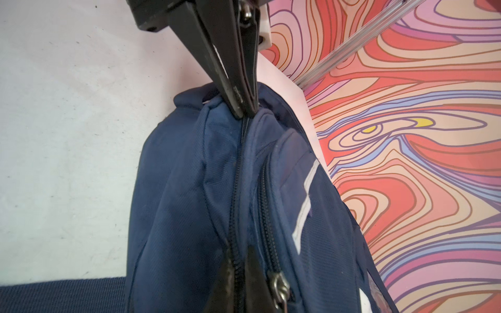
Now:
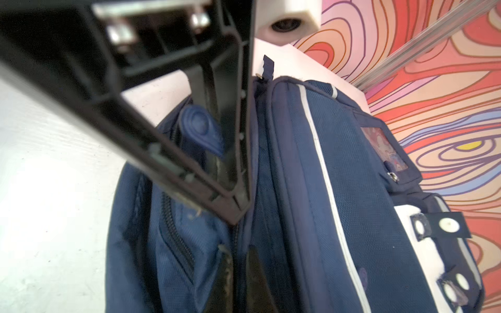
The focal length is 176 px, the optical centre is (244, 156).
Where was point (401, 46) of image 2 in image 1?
[327, 55]
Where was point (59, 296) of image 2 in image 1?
[34, 239]
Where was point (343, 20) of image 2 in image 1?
[286, 26]
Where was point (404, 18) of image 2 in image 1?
[328, 32]
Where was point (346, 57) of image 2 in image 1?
[289, 59]
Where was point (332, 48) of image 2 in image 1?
[278, 49]
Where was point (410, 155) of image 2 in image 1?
[335, 138]
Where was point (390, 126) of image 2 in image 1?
[322, 117]
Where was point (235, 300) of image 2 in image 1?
on the gripper
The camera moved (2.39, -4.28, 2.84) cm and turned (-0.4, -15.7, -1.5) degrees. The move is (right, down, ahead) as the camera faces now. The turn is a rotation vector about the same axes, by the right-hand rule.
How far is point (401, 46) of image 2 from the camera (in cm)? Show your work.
In image 1: (327, 55)
Lens distortion: small, but non-square pixels can throw off triangulation
Estimated depth ~ 46.6 cm
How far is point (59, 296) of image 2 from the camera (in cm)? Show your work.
In image 1: (34, 239)
Lens distortion: small, but non-square pixels can throw off triangulation
Estimated depth ~ 12.0 cm
